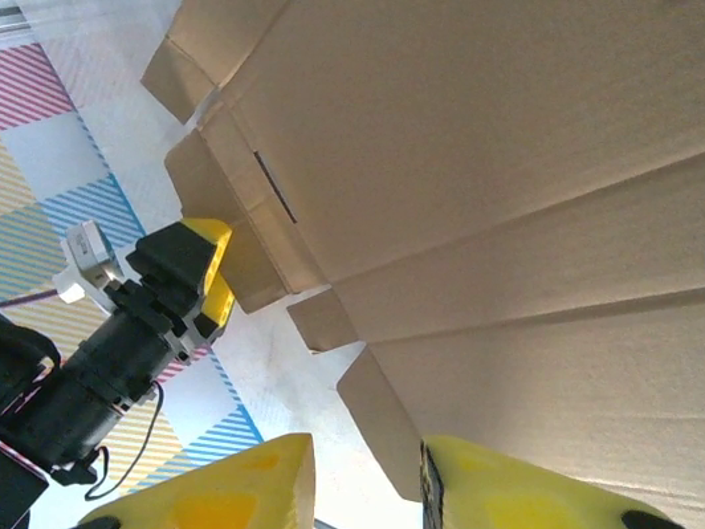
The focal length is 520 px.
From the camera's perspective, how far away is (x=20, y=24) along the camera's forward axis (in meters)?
0.599

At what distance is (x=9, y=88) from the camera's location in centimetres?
60.2

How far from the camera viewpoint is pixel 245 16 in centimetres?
31.4

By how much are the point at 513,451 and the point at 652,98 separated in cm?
22.9

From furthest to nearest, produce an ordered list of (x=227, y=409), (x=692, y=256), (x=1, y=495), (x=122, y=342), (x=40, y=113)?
(x=227, y=409) > (x=40, y=113) > (x=122, y=342) > (x=1, y=495) > (x=692, y=256)

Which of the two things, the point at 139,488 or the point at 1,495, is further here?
the point at 139,488

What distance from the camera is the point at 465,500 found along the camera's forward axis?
6.7cm

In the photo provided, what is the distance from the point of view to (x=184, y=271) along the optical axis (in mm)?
368

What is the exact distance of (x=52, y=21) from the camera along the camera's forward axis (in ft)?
1.708

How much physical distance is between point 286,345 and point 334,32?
11.60 inches

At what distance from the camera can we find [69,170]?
63.0 centimetres

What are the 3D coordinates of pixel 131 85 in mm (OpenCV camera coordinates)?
(-197, -160, 464)

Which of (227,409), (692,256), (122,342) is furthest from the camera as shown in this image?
(227,409)

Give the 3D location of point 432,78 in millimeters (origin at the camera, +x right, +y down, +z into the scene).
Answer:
(38, -87, 243)

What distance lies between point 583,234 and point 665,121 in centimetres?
5.8

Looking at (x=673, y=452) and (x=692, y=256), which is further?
(x=673, y=452)

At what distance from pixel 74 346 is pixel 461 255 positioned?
514 millimetres

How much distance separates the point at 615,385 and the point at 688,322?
5.3 cm

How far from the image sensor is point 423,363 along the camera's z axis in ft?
1.154

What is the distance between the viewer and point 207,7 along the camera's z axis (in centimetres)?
33.6

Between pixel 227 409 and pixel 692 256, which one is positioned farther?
pixel 227 409

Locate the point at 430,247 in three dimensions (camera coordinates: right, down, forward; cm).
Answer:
(4.4, -1.0, 29.5)

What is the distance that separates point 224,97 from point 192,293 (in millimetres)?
141
